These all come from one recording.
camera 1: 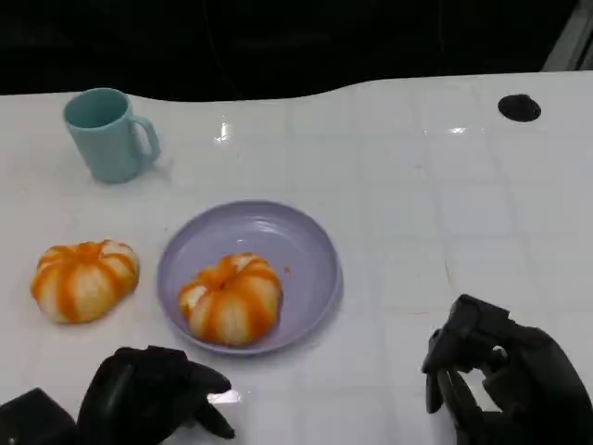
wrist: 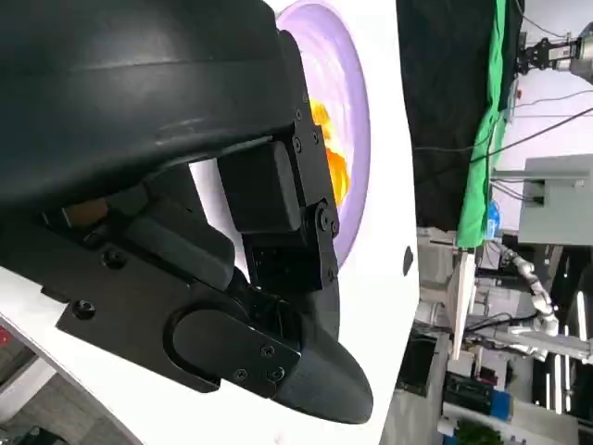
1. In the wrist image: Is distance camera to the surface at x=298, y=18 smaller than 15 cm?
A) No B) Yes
A
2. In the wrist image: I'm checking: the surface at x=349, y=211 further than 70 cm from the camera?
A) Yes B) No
B
